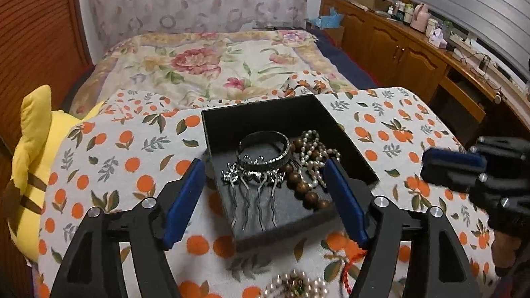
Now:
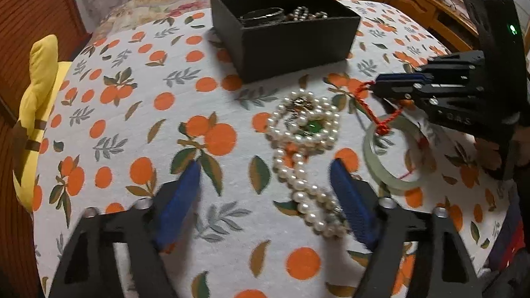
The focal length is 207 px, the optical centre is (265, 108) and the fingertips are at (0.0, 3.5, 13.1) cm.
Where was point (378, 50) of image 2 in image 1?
[389, 182]
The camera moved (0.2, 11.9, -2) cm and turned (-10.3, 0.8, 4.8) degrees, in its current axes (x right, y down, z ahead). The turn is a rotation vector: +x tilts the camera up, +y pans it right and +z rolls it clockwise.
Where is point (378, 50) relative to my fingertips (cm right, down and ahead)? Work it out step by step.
Same point in image 1: (389, 182)
Lens distortion: too large to triangulate
Depth by eye ≈ 24.5 cm
Right of the camera ≈ 15.4 cm
Down from the camera ≈ -7.9 cm
From the fingertips = (right, down, depth) - fingertips = (15.4, -7.9, 24.5) - (0.0, 3.5, 13.1) = (15.4, -11.4, 11.4) cm
Would closing now pinch that exact spot? no
